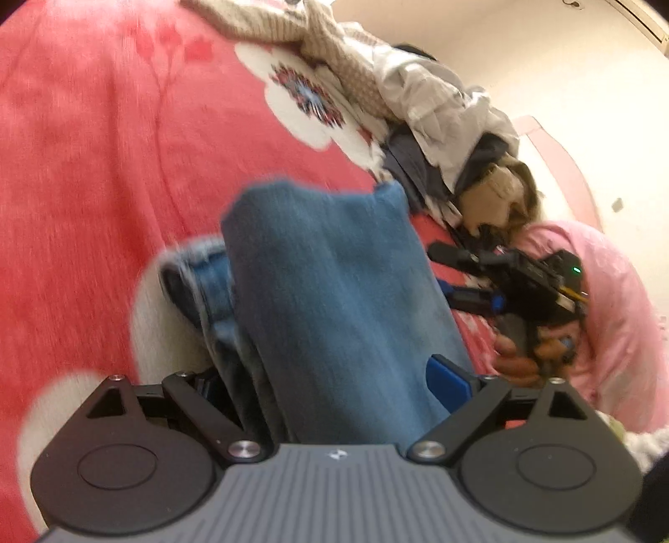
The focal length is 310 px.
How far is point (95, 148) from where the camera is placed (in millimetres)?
115

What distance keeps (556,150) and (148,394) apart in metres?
1.633

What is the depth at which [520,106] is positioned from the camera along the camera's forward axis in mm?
1241

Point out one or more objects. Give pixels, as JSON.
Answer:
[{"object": "folded blue denim jeans", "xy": [335, 300]}]

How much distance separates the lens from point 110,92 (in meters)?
0.129

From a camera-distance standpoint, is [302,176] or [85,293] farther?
[302,176]

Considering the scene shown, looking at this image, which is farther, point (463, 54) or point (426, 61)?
point (463, 54)

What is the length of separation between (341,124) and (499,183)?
0.988 ft

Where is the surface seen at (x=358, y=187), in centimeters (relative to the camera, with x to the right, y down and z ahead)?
(2.5, -10.6, 31.6)

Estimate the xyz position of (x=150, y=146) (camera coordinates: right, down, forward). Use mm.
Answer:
(-104, -81, 144)

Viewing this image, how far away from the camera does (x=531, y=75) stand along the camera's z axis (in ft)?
3.847

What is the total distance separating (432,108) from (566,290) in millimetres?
335

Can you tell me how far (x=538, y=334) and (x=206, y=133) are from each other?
324 mm

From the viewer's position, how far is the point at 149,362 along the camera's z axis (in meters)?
0.109

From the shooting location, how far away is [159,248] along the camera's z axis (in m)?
0.131

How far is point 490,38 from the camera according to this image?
1333 millimetres

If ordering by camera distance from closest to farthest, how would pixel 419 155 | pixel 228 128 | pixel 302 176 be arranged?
1. pixel 228 128
2. pixel 302 176
3. pixel 419 155

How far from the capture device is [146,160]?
5.52 inches
